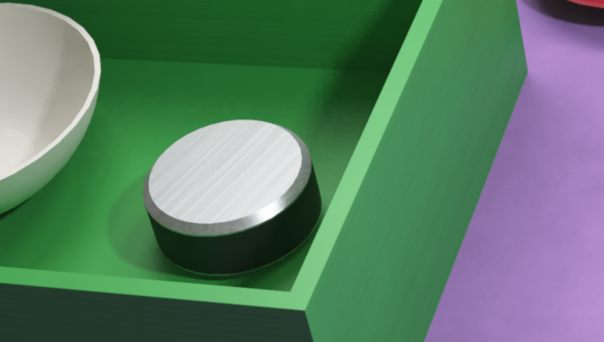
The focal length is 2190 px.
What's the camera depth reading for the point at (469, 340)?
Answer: 100.8cm
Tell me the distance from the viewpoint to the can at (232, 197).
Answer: 105.9cm
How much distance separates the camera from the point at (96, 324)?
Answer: 91.6cm
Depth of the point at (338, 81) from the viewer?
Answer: 117.0cm
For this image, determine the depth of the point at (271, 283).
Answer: 105.9cm
